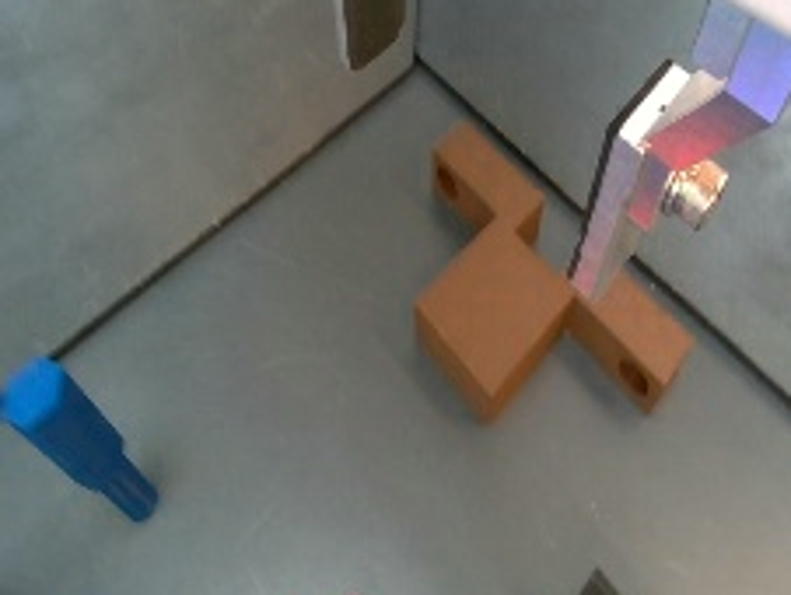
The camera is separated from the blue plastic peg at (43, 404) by 8.0 in.
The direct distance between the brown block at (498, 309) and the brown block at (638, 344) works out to 3.0 in.
